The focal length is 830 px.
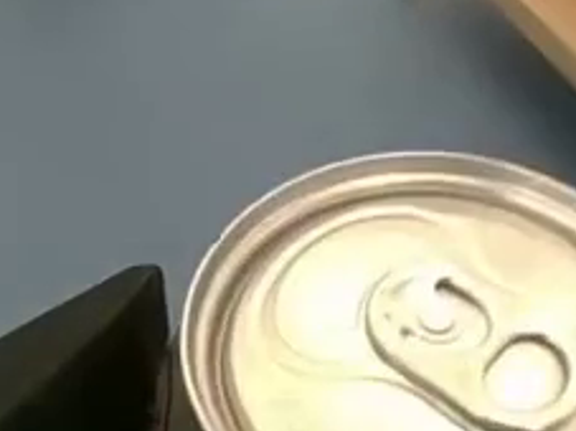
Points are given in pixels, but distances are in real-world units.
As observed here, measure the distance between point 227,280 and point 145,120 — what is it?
242 millimetres

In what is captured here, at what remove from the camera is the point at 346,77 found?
345 mm

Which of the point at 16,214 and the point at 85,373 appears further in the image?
the point at 16,214

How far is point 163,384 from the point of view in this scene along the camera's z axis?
93 mm

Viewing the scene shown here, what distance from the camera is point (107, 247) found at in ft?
0.901

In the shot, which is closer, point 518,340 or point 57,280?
point 518,340

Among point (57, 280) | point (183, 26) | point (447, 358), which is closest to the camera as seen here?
point (447, 358)

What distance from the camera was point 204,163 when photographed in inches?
12.02

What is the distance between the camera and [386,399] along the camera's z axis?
83 mm

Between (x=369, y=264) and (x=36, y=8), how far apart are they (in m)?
0.339

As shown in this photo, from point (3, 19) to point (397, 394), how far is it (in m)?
0.351

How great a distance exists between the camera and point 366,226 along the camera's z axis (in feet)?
0.322

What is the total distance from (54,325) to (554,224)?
0.188ft

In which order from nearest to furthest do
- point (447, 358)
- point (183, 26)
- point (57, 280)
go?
point (447, 358), point (57, 280), point (183, 26)

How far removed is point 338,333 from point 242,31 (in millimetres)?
303

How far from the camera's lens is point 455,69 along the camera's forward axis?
1.139 feet

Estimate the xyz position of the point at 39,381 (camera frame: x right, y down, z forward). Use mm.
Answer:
(-22, 15, 78)

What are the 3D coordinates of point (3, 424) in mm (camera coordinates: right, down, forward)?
(-23, 17, 73)

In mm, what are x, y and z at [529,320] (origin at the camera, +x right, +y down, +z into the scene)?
(26, 11, 87)

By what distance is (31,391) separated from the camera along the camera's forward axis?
7.7 centimetres

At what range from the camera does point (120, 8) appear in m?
0.392

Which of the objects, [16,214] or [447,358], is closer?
[447,358]

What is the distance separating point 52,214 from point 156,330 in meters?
0.195
